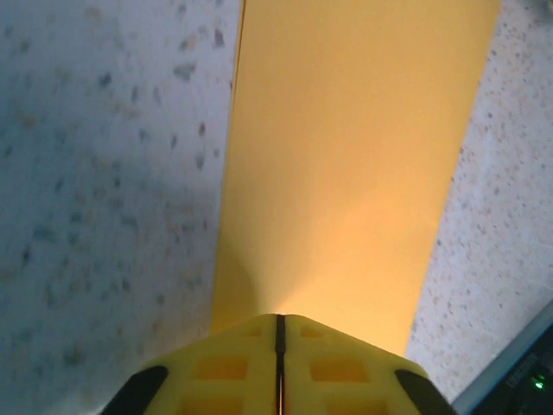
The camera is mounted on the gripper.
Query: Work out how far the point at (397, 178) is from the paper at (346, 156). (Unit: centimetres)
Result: 2.8
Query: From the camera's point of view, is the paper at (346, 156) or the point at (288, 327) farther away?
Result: paper at (346, 156)
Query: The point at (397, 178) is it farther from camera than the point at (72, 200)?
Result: Yes.
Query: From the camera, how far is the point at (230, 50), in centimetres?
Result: 7.0
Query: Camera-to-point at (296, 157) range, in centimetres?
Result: 8.9
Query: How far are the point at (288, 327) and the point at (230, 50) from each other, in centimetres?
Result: 6.3
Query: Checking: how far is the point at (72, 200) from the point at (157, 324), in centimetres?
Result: 3.6
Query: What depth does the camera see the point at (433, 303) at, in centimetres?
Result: 16.2
